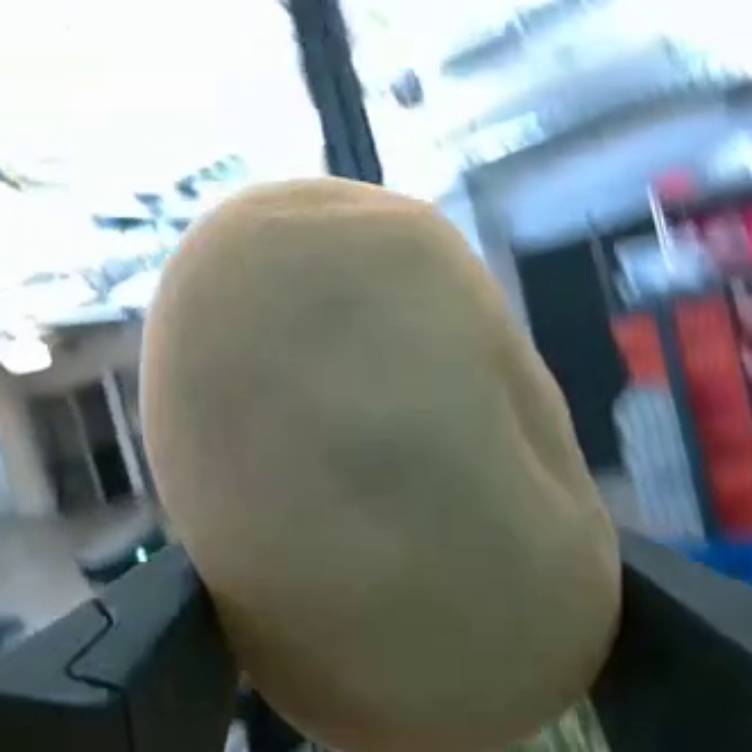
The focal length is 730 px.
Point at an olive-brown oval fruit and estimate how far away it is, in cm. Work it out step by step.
Location: (377, 490)
Opposite edges: (238, 196), (504, 744)
Apparent size = √((504 − 238)² + (744 − 196)²) = 609 px
Physical size ≈ 6.6 cm
Depth = focal length × physical size / apparent size = 730 × 6.6 / 609 = 7.9 cm
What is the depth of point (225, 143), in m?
3.92
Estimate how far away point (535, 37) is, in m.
2.88
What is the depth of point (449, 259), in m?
0.08
